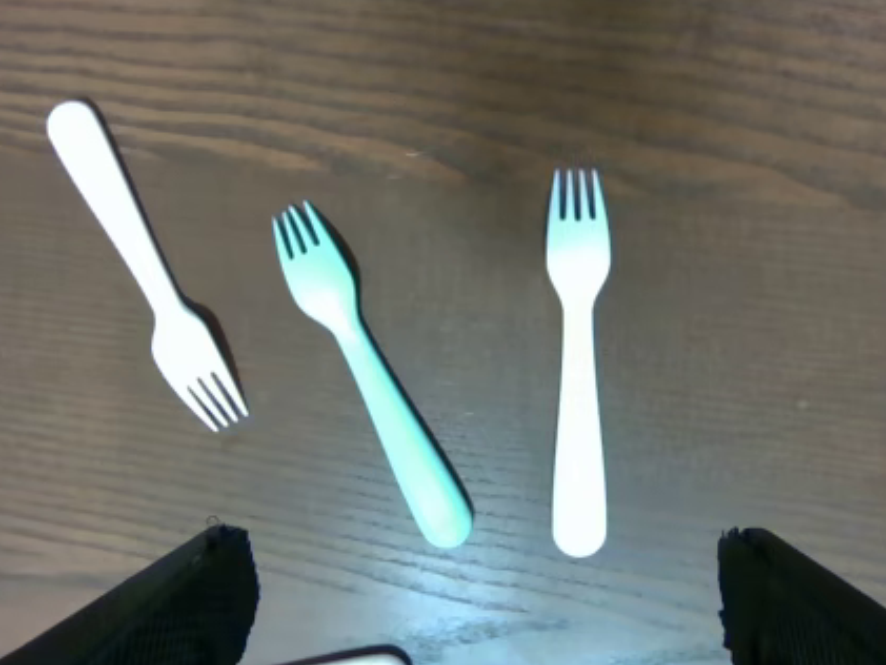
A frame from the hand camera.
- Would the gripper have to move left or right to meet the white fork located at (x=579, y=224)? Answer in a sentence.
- The side of the gripper that the white fork located at (x=579, y=224) is on is the right.
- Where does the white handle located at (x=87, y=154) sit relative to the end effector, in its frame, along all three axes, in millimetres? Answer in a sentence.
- For the jaws to reach the white handle located at (x=87, y=154), they need to travel 173mm left, 7mm up and 230mm forward.
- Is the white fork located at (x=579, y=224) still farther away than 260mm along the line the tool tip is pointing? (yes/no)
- No.
